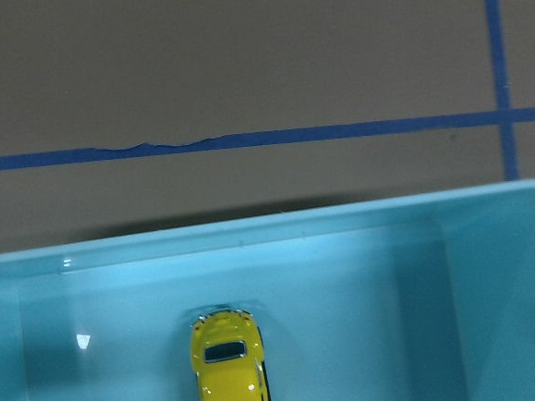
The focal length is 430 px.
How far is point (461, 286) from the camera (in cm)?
29.0
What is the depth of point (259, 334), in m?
0.280
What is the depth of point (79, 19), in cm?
31.5
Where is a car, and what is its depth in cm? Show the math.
Pixel: (225, 344)
Edge pixels: (198, 385), (265, 373)
Apparent span = sqrt((265 - 198)^2 + (385 - 373)^2) = 68 px
Real span: about 4.2 cm
Distance = focal length * real span / apparent span = 430 * 4.2 / 68 = 26.6 cm
